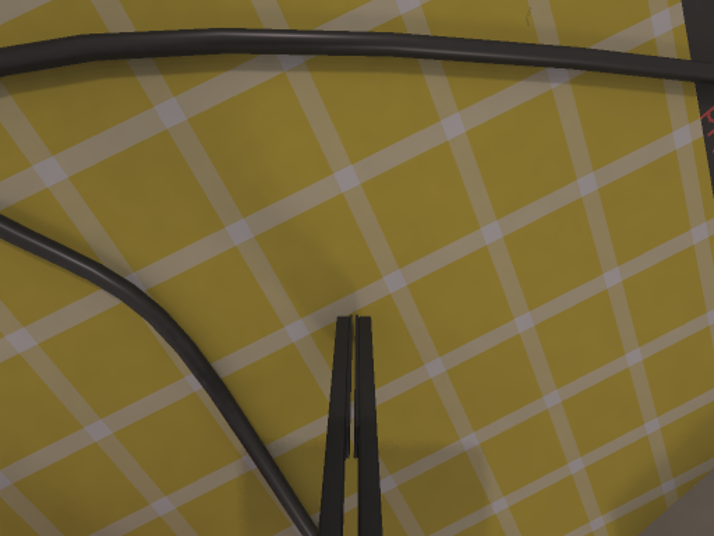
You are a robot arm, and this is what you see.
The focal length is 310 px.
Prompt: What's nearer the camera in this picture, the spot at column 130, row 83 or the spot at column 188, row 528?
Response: The spot at column 130, row 83.

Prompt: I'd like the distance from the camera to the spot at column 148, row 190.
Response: 0.077 m.

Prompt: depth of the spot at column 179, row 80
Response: 0.073 m.

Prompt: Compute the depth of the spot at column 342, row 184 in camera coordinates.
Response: 0.083 m.

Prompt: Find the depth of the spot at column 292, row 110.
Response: 0.077 m.

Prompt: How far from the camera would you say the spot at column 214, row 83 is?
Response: 0.074 m.

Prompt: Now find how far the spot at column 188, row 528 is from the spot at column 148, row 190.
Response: 0.106 m.

